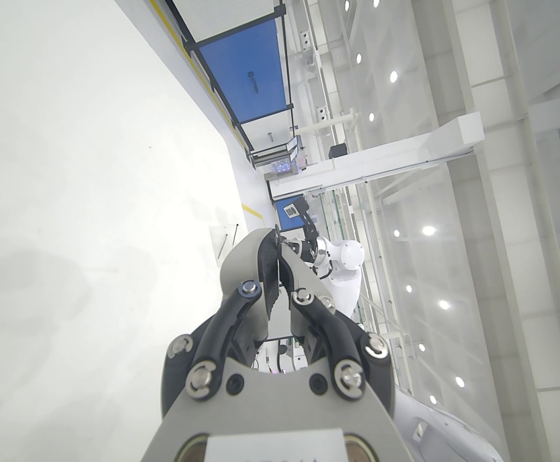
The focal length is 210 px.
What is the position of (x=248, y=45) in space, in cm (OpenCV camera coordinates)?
(-26.3, -180.7, 177.0)

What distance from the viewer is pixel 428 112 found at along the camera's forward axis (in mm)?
3071

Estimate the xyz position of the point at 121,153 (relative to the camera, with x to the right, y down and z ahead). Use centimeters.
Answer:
(-19.4, -11.3, 24.4)

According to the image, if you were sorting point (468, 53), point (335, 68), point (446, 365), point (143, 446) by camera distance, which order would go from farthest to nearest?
point (335, 68), point (446, 365), point (468, 53), point (143, 446)

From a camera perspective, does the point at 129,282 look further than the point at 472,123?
No

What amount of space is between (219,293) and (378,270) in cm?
546.1

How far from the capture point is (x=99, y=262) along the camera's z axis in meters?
0.193

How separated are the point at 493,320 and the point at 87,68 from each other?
4.477m

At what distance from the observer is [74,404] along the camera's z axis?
0.146m

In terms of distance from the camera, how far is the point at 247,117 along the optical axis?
2595mm

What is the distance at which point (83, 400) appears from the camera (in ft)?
0.501

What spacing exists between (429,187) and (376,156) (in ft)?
3.576

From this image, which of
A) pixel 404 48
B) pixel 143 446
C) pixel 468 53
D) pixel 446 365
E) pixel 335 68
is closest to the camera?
pixel 143 446

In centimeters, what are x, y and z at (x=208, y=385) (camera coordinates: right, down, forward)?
(-2.1, 4.3, 6.0)

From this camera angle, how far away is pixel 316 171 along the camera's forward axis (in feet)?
12.775

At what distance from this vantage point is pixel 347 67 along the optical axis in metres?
4.648

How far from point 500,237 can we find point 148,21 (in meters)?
4.134

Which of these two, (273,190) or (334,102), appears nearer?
(273,190)

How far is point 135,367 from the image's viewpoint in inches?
8.07

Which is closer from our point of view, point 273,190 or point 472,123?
point 472,123

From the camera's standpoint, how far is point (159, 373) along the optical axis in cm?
23.3

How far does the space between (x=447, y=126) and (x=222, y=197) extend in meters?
3.716

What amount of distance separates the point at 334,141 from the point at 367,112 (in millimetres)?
875
